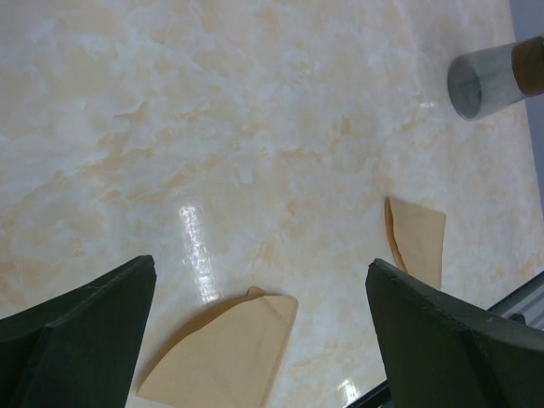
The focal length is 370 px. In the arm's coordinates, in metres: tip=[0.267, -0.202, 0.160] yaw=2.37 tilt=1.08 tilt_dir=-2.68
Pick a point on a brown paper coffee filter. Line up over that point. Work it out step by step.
Brown paper coffee filter: at (216, 368)
Going straight down, the gripper lands at: (156, 266)
Gap right in the image ≈ 0.048 m
Gap up in the image ≈ -0.080 m
Image right, in the arm's axes = (cos(yaw), sin(yaw)) = (cos(2.37), sin(2.37)) = (-0.717, 0.697)
Image up, in the arm's axes = (-sin(yaw), cos(yaw)) = (-0.697, -0.717)
Move = gap right × image right + gap up × image up = 0.048 × (-0.717, 0.697) + (-0.080) × (-0.697, -0.717) = (0.021, 0.091) m
Target = tip + move = (0.267, -0.202) + (0.021, 0.091) = (0.288, -0.111) m
Length of the move = √(0.021² + 0.091²) = 0.093 m
Lined up already (within 0.02 m)? 0.093 ≥ 0.02, so no
